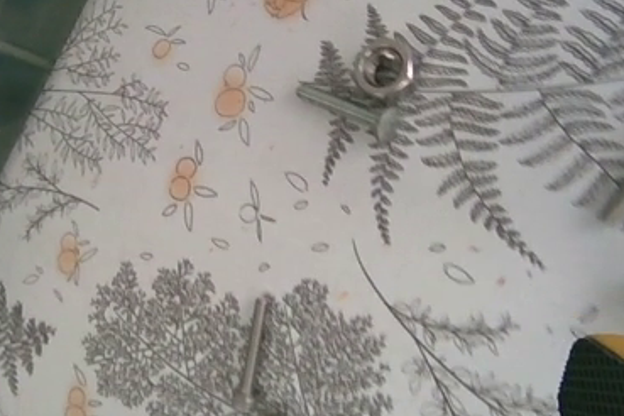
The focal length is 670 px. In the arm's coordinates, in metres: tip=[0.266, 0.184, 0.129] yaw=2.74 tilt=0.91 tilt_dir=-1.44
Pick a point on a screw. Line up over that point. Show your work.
Screw: at (350, 110)
Where the gripper would land: (461, 348)
Offset right in the image ≈ -0.026 m
Offset up in the image ≈ 0.072 m
Image right, in the arm's axes = (cos(yaw), sin(yaw)) = (cos(2.74), sin(2.74)) = (-0.920, 0.391)
Image up, in the arm's axes = (-sin(yaw), cos(yaw)) = (-0.391, -0.920)
Move = offset right × image right + offset up × image up = -0.026 × (-0.920, 0.391) + 0.072 × (-0.391, -0.920) = (-0.004, -0.076) m
Target = tip + move = (0.266, 0.184) + (-0.004, -0.076) = (0.262, 0.108) m
Distance to move = √((-0.004)² + (-0.076)²) = 0.076 m
Lined up to begin with (within 0.02 m)? 0.076 ≥ 0.02, so no
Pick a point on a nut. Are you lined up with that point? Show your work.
Nut: at (384, 71)
Where the gripper would land: (461, 348)
Offset right in the image ≈ -0.015 m
Offset up in the image ≈ 0.085 m
Image right, in the arm's axes = (cos(yaw), sin(yaw)) = (cos(2.74), sin(2.74)) = (-0.920, 0.391)
Image up, in the arm's axes = (-sin(yaw), cos(yaw)) = (-0.391, -0.920)
Move = offset right × image right + offset up × image up = -0.015 × (-0.920, 0.391) + 0.085 × (-0.391, -0.920) = (-0.019, -0.084) m
Target = tip + move = (0.266, 0.184) + (-0.019, -0.084) = (0.247, 0.100) m
Distance to move = √((-0.019)² + (-0.084)²) = 0.086 m
Lined up (within 0.02 m)? 0.086 ≥ 0.02, so no
